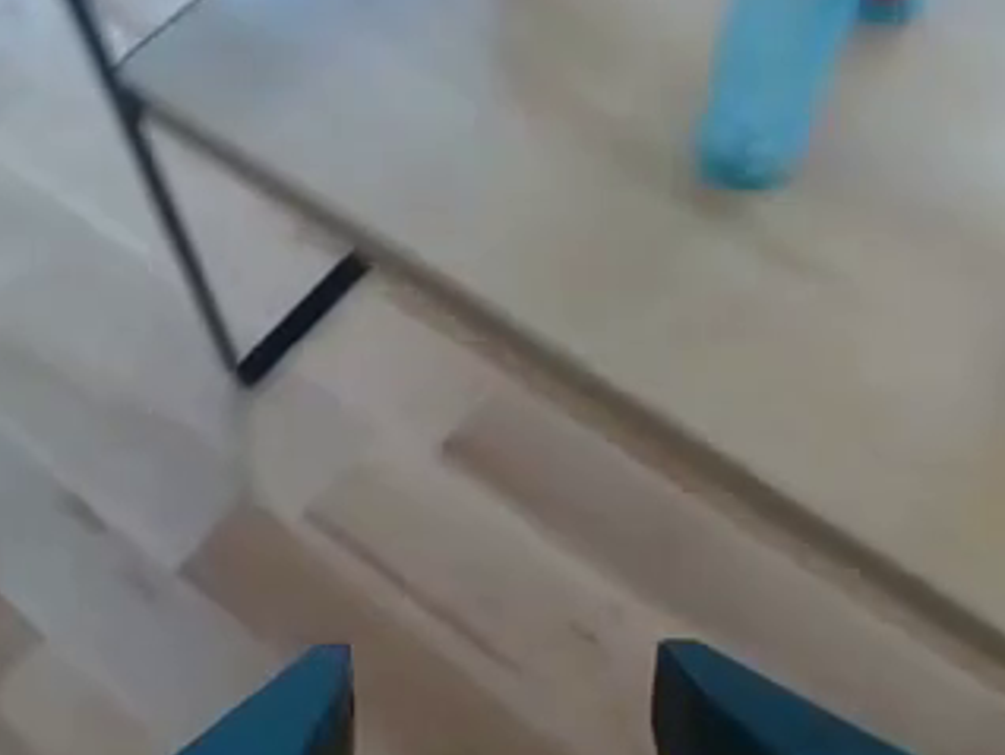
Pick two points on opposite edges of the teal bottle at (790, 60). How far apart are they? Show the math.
Real size ≈ 2.4 cm
Edge pixels: (717, 46), (834, 69)
Size in the image = √((834 − 717)² + (69 − 46)²) = 119 px
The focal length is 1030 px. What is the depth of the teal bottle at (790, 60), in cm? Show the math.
Distance from the camera = focal length × real size / size in the image = 1030 × 2.4 / 119 = 20.8 cm
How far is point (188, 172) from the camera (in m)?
0.439
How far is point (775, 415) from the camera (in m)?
0.209
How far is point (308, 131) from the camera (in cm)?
24.8
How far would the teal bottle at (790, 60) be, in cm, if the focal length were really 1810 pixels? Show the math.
Distance from the camera = focal length × real size / size in the image = 1810 × 2.4 / 119 = 36.5 cm
